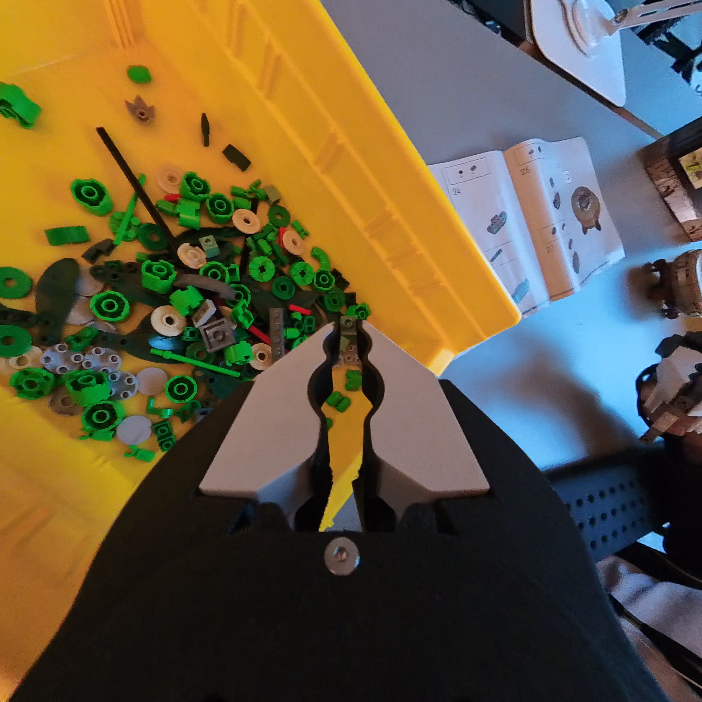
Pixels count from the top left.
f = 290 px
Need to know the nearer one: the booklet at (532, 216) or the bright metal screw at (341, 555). Closer: the bright metal screw
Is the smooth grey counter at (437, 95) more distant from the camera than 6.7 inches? yes
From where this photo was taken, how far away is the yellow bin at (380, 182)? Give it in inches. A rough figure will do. I'd say 6 inches.
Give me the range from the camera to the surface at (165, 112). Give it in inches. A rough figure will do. Estimated at 7 inches.
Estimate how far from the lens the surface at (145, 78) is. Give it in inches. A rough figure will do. 7 inches.
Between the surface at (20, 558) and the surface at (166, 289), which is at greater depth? The surface at (166, 289) is further.
